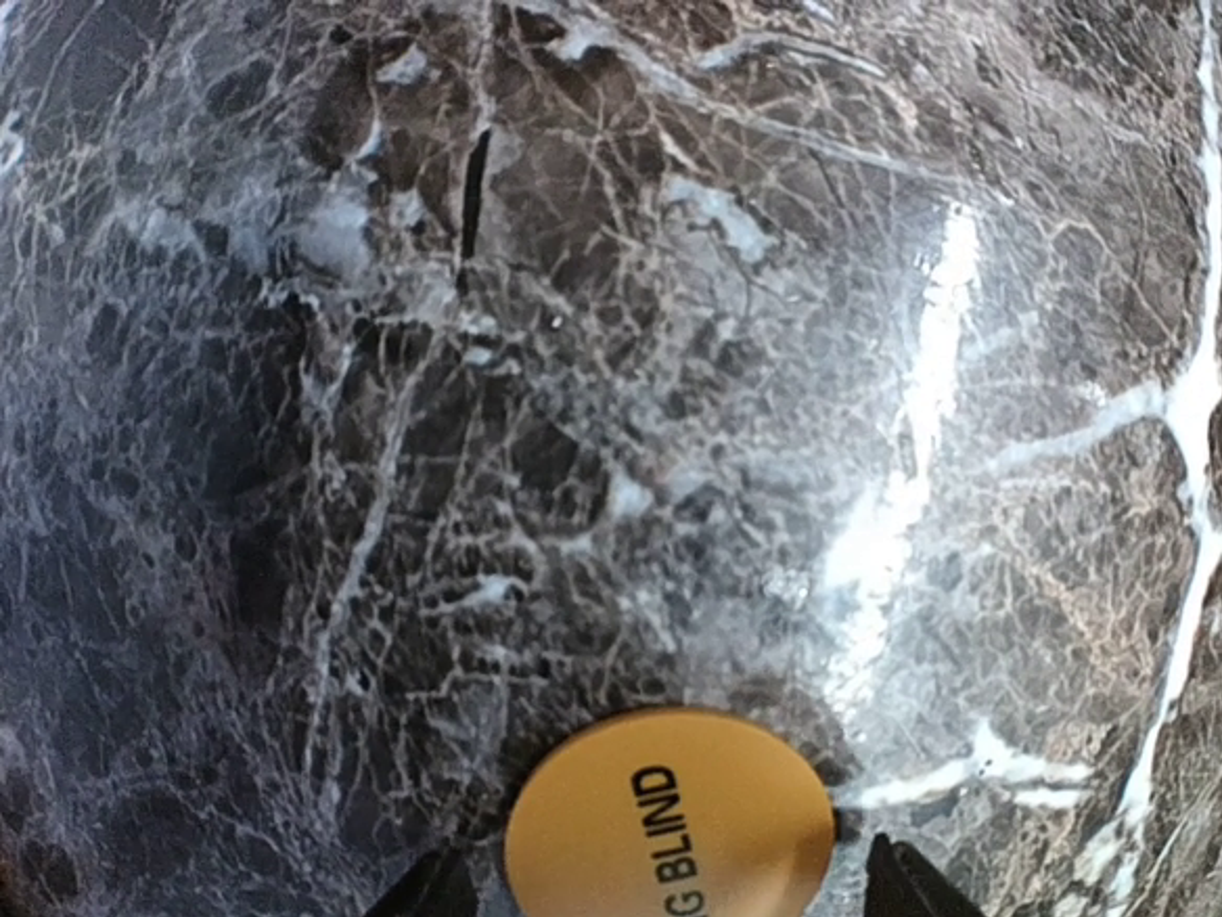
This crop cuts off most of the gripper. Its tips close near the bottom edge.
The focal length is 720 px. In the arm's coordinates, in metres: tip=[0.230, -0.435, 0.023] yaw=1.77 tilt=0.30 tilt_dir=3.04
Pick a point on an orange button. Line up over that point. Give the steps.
Orange button: at (672, 836)
Where the gripper would land: (666, 872)
Offset right in the picture ~ 0.001 m
Offset up in the picture ~ 0.006 m
Picture right, in the arm's axes = (cos(yaw), sin(yaw)) = (cos(1.77), sin(1.77)) = (-0.198, 0.980)
Picture up, in the arm's axes = (-sin(yaw), cos(yaw)) = (-0.980, -0.198)
Move = offset right * picture right + offset up * picture up = 0.001 * (-0.198, 0.980) + 0.006 * (-0.980, -0.198) = (-0.006, 0.000) m
Goal = tip + move = (0.230, -0.435) + (-0.006, 0.000) = (0.224, -0.435) m
Length of the move = sqrt((-0.006)**2 + 0.000**2) = 0.006 m
Lined up before moving (within 0.02 m)? 0.006 < 0.02, so yes
